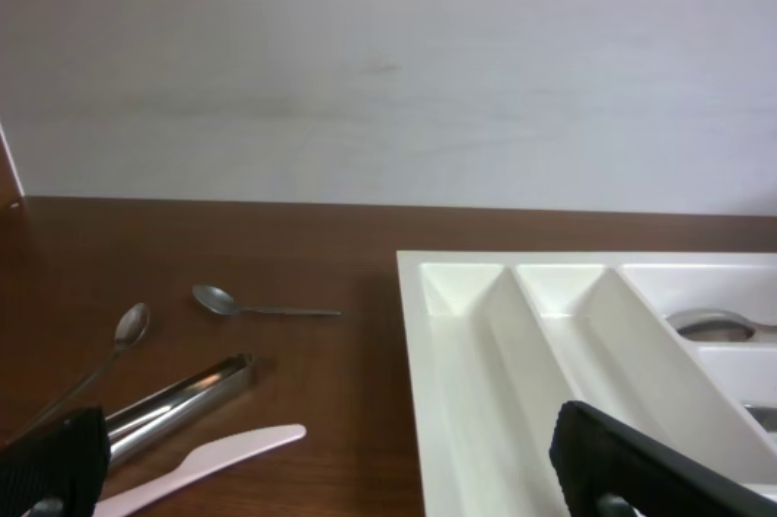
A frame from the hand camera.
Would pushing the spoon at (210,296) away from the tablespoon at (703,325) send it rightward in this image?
no
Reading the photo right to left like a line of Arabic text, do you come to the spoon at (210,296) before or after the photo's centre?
after
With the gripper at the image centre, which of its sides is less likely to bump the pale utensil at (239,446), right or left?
right
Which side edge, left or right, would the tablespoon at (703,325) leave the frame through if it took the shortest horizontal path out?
right
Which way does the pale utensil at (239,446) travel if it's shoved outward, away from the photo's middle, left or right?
left
